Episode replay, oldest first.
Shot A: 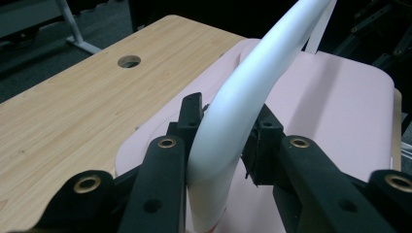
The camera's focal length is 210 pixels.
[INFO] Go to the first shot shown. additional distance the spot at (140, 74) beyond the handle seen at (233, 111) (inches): 14.1
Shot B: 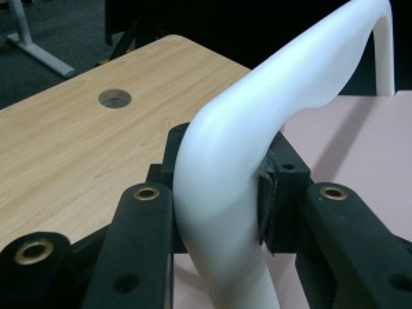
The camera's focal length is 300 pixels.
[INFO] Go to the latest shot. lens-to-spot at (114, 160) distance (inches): 14.8
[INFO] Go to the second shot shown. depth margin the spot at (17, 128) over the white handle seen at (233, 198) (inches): 11.8
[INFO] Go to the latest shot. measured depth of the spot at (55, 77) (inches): 59.4
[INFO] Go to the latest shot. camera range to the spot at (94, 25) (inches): 76.1
